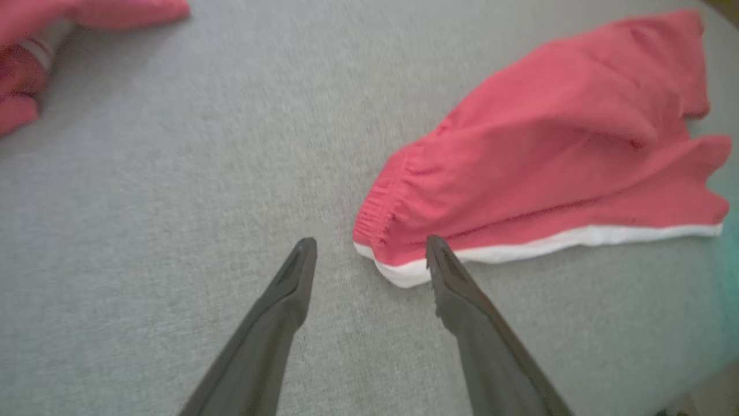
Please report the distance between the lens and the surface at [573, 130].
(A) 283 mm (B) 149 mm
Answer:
B
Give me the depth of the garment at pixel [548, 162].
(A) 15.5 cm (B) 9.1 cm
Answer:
A
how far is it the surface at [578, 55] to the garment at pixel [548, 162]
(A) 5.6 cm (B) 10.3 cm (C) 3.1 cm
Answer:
A
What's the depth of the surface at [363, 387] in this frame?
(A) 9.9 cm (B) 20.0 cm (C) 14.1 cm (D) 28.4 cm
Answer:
C
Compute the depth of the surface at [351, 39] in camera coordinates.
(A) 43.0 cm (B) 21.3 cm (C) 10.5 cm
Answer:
B
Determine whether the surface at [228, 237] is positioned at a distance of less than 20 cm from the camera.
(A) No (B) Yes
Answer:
B
